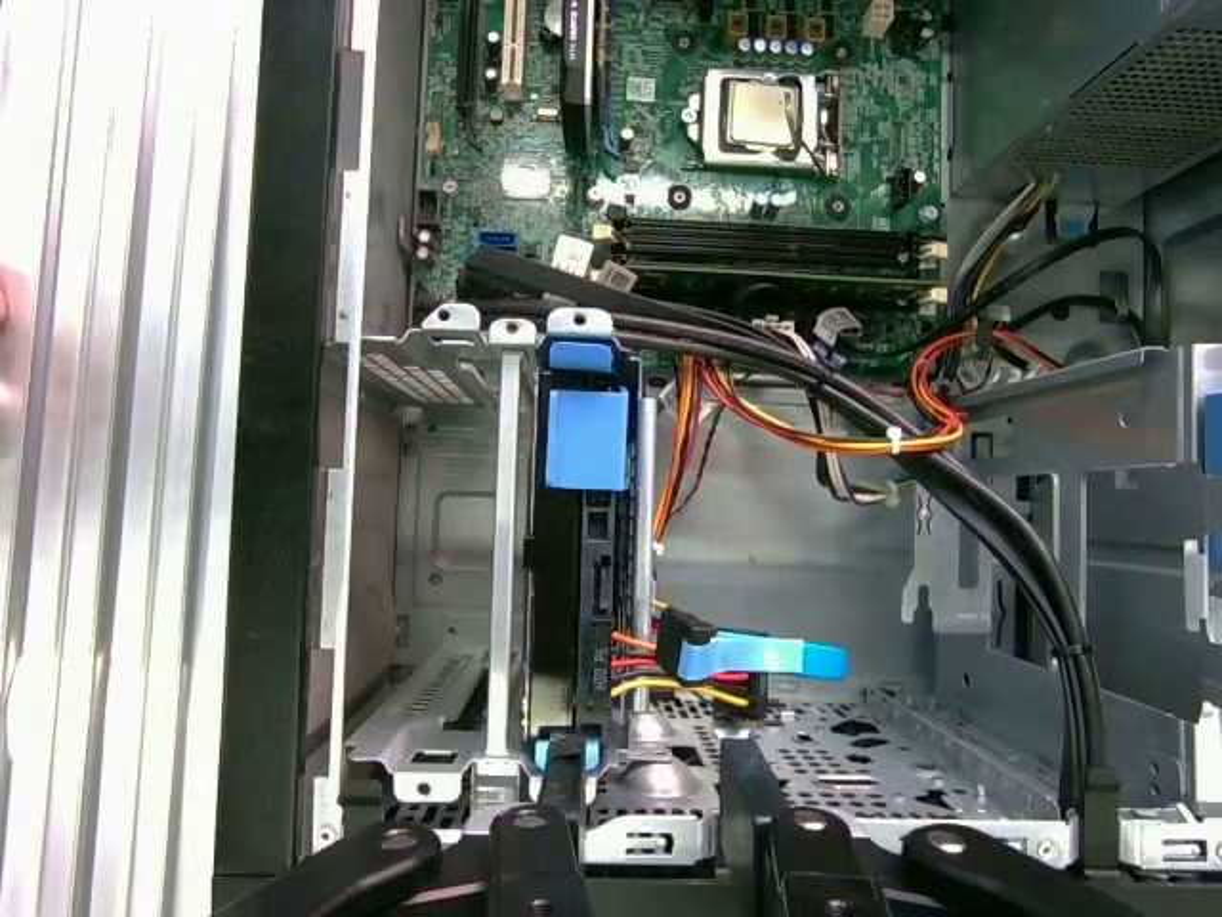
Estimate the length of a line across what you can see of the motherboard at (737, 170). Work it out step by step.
Actual span ≈ 24.5 cm
Edge pixels: (421, 170), (942, 170)
Apparent span = 942 − 421 = 521 px
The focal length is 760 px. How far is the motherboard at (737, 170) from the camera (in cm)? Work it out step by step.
Distance from the camera = focal length × actual span / apparent span = 760 × 24.5 / 521 = 35.7 cm
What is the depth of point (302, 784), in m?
0.180
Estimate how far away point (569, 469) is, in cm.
20.0
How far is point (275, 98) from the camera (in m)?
0.184
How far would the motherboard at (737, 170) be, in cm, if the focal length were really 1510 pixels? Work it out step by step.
Distance from the camera = focal length × actual span / apparent span = 1510 × 24.5 / 521 = 71.0 cm
